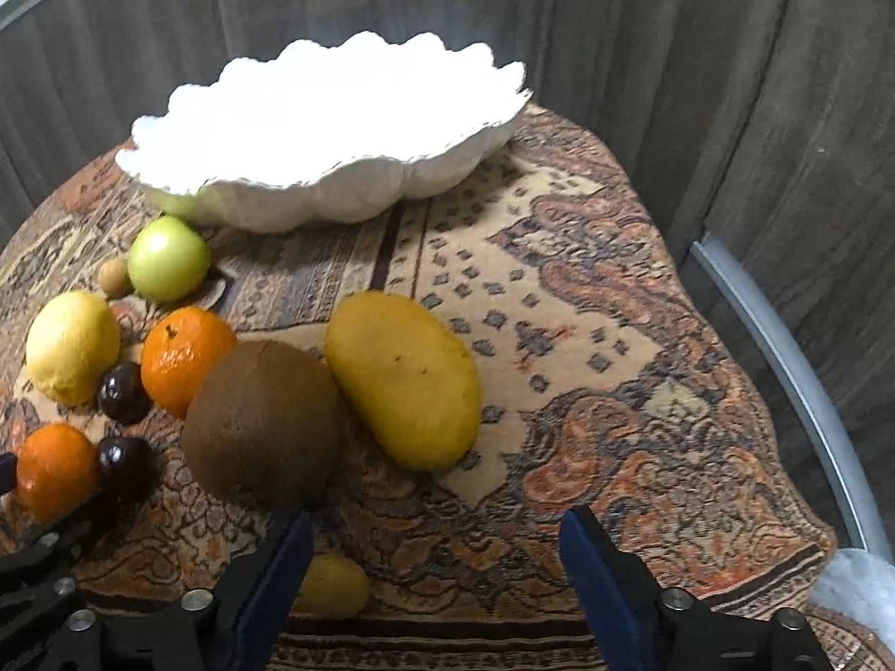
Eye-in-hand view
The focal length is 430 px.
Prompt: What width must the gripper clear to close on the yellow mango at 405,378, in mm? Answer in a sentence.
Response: Side to side, the width of the yellow mango at 405,378 is about 46 mm.

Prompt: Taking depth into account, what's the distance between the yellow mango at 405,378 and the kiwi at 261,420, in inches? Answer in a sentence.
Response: Between the yellow mango at 405,378 and the kiwi at 261,420, the distance is 2.0 in.

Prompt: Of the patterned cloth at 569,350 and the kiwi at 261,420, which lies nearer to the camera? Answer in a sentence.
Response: Of the patterned cloth at 569,350 and the kiwi at 261,420, the lower depth value goes to the kiwi.

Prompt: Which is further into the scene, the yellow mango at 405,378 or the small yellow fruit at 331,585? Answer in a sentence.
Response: In terms of distance to the camera, between the yellow mango at 405,378 and the small yellow fruit at 331,585 the larger belongs to the yellow mango.

